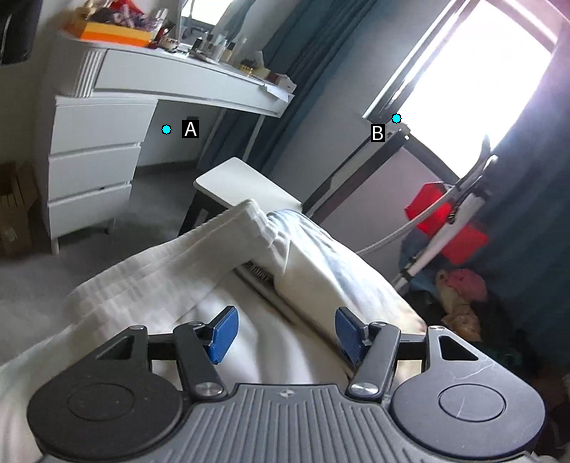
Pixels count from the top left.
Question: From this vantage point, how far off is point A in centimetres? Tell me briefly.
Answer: The depth is 129.2 centimeters.

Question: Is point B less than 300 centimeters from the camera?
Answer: yep

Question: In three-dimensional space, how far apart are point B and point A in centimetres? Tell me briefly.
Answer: About 132.5 centimeters apart.

